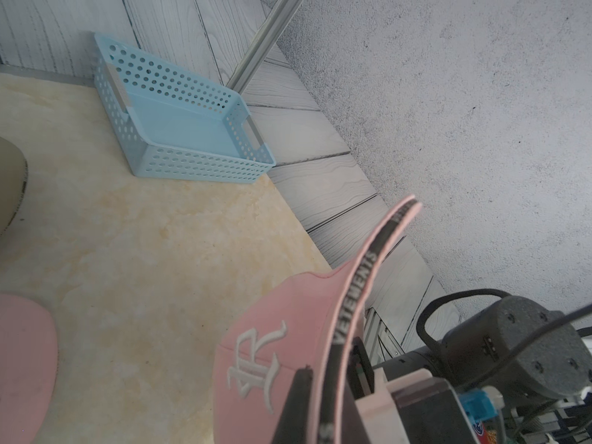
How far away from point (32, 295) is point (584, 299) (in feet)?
3.080

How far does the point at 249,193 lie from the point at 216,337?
32.3cm

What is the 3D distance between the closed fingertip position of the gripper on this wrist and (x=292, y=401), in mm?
24

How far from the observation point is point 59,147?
0.369 metres

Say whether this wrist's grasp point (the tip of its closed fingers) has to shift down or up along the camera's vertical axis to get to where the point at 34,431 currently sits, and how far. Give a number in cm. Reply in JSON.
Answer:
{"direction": "down", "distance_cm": 11.5}

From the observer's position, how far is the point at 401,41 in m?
0.537

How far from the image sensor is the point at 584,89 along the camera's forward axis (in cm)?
42.1

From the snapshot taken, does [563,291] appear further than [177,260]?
Yes

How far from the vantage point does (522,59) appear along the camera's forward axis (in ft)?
1.485

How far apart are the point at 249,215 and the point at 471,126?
0.509 m

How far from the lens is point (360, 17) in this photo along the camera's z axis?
22.07 inches

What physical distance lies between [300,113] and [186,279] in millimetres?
471

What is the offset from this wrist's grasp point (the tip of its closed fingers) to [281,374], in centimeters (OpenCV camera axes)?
(-1.3, 1.5, 2.6)

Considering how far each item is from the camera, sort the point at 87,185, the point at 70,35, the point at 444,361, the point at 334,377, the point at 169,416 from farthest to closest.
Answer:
1. the point at 70,35
2. the point at 87,185
3. the point at 169,416
4. the point at 444,361
5. the point at 334,377

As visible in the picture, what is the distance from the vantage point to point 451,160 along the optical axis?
0.546m

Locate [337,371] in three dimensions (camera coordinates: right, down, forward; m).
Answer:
(0.011, 0.037, 0.063)

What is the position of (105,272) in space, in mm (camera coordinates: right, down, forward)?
(-237, 61, 325)

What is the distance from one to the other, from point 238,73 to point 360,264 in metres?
0.694

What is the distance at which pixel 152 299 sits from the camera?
34.5cm

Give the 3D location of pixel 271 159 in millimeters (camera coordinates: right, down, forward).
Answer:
(-54, -133, 592)

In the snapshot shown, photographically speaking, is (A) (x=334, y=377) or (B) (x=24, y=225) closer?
(A) (x=334, y=377)

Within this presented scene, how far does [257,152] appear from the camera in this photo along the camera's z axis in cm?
60.3

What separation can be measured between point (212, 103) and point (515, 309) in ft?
2.102

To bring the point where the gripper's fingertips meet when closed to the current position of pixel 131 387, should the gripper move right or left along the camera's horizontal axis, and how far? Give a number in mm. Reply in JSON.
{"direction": "left", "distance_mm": 190}

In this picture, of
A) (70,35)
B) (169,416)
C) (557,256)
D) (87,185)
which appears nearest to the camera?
(169,416)

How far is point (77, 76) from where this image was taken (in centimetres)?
43.4

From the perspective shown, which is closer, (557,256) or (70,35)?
(70,35)
